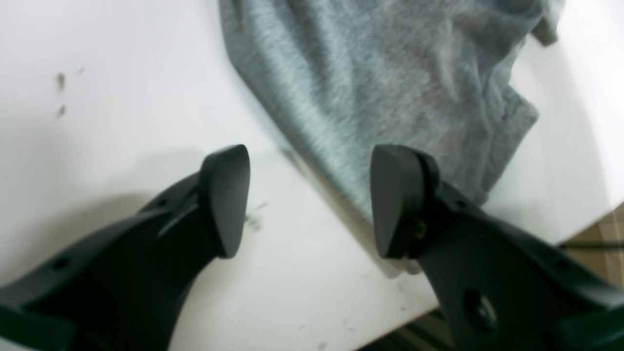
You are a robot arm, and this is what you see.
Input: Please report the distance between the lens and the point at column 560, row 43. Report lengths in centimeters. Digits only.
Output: 25.0
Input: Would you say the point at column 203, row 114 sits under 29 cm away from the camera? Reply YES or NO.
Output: YES
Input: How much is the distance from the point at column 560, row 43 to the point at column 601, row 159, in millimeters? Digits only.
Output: 118
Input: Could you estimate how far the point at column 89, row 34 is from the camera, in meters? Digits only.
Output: 0.147
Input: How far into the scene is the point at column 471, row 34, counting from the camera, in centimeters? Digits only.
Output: 17.8
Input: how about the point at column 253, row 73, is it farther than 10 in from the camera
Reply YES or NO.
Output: NO
